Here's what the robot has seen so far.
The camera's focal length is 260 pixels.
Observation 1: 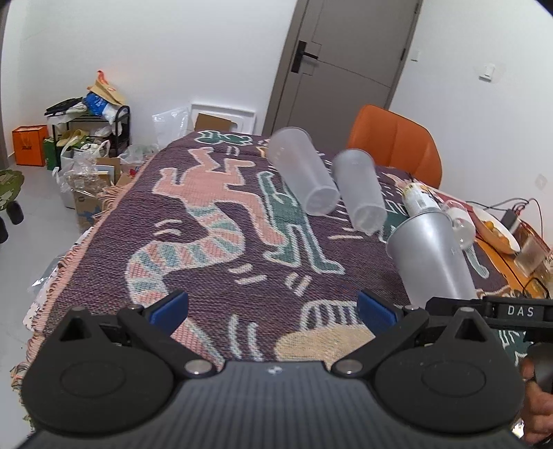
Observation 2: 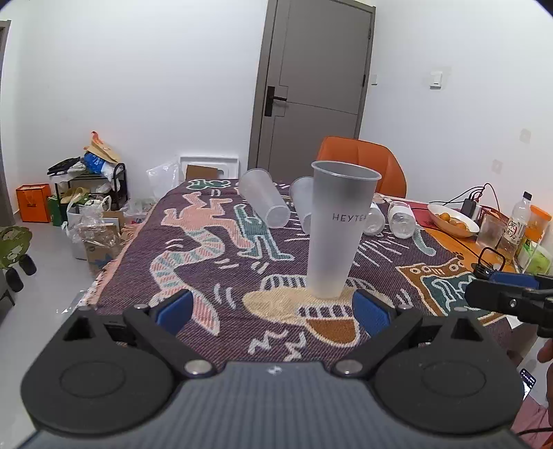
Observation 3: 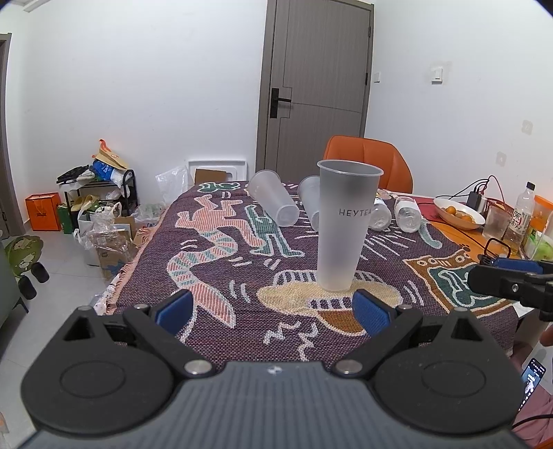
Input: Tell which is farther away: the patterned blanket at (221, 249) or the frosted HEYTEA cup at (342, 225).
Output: the patterned blanket
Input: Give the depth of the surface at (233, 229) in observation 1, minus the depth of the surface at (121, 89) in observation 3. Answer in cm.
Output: -116.6 cm
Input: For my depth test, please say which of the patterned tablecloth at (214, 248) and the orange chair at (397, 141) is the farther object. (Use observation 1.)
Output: the orange chair
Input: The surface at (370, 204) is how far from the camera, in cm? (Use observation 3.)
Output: roughly 29.5 cm
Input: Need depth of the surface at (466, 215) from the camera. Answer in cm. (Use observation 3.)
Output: roughly 62.0 cm
